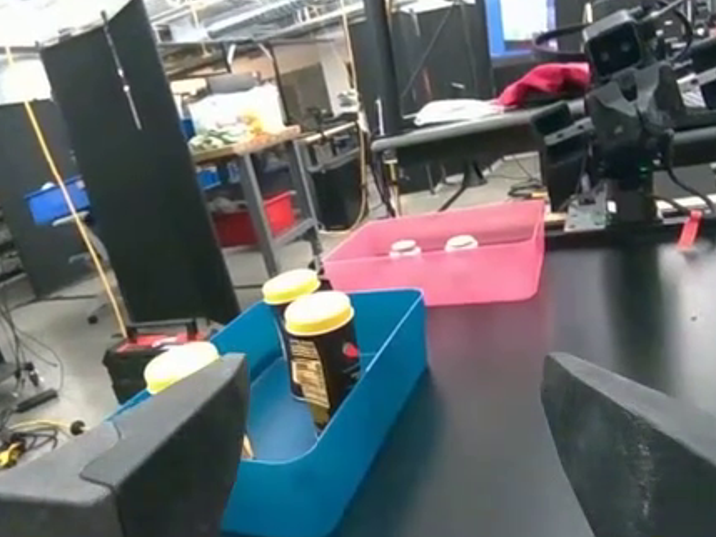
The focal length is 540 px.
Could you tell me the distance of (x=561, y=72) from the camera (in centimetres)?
102.0

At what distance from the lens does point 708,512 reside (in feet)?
0.21

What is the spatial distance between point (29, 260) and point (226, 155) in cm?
269.1

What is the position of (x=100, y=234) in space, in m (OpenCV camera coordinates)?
(-1.615, -0.214, 3.365)

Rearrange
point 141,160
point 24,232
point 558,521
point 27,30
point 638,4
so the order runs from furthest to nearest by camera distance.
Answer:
point 27,30 > point 24,232 > point 141,160 > point 638,4 > point 558,521

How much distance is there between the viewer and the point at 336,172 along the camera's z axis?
4.09 metres

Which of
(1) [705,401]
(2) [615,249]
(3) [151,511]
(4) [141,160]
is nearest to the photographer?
(3) [151,511]

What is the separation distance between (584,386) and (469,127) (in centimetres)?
109.7

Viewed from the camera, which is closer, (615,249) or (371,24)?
(615,249)

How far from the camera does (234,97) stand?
127.21 inches

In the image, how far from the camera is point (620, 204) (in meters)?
0.69

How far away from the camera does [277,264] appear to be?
3.29 meters

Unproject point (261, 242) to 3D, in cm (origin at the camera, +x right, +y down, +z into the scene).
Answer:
(-57.4, -15.2, 320.6)

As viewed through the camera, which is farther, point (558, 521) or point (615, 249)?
point (615, 249)

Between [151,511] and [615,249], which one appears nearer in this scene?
[151,511]

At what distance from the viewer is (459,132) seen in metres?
1.14

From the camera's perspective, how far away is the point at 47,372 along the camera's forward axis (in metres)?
3.22

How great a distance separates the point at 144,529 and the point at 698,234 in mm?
729

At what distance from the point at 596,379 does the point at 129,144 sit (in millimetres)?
3145

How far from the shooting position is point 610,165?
2.190 feet

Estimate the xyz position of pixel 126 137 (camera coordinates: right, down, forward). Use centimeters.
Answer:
(-124.5, -70.2, 288.7)

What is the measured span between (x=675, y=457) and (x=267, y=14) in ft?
18.50

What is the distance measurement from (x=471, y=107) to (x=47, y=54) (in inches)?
110.53
